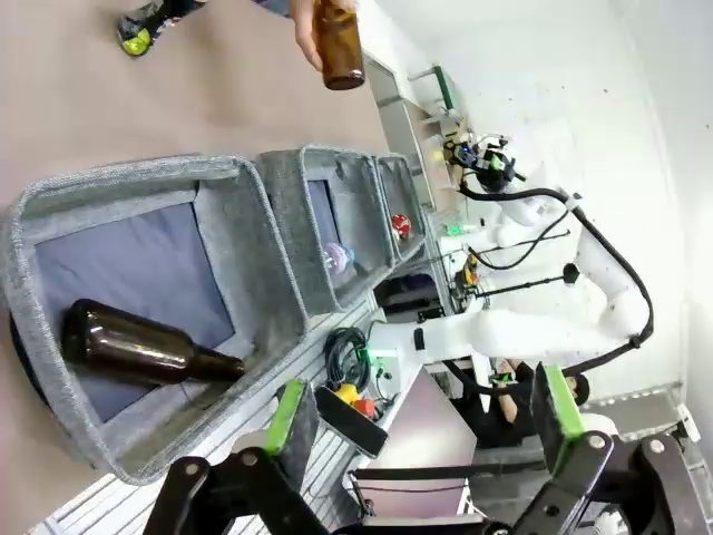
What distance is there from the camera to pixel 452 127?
6.780 ft

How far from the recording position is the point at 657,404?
3044 mm

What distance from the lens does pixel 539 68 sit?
287.2 centimetres

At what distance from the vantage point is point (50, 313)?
0.261 meters

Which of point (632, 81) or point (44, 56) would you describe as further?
point (632, 81)

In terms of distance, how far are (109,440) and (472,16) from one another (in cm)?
375.5

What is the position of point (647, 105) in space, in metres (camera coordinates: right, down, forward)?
(2.474, -1.436, 2.574)

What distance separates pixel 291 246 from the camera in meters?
0.499

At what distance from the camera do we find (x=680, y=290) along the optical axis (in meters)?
2.894

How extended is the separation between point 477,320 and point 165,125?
0.790 metres

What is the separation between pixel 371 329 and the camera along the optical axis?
108.3cm

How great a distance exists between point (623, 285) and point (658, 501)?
923mm

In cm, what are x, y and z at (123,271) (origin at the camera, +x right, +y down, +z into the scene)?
(-22.2, -0.3, 33.8)

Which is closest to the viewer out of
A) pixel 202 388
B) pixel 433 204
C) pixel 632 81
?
pixel 202 388

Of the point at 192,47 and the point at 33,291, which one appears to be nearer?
the point at 33,291

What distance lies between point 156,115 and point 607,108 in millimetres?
3535

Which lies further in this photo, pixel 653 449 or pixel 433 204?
pixel 433 204

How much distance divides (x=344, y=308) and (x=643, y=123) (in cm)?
350.7

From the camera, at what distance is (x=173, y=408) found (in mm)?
350

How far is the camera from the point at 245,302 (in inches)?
18.83

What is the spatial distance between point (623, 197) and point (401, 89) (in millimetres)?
2361

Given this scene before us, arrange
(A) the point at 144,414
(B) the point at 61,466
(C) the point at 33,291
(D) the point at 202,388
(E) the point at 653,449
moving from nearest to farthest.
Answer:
(E) the point at 653,449, (C) the point at 33,291, (B) the point at 61,466, (A) the point at 144,414, (D) the point at 202,388

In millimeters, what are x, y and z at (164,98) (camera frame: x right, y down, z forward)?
(-233, -212, 416)
